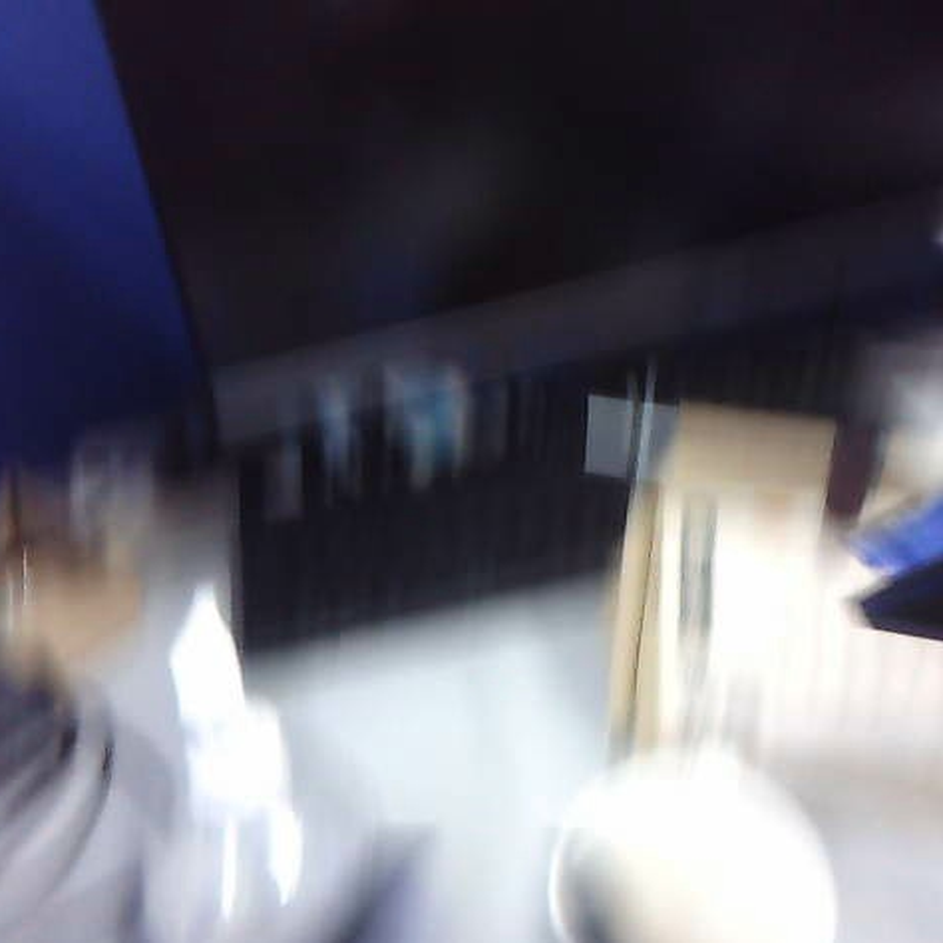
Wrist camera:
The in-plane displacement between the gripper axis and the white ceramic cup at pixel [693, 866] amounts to 2.3 inches to the right and 10.7 inches down.
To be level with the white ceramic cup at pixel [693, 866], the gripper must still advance 8.3 inches.
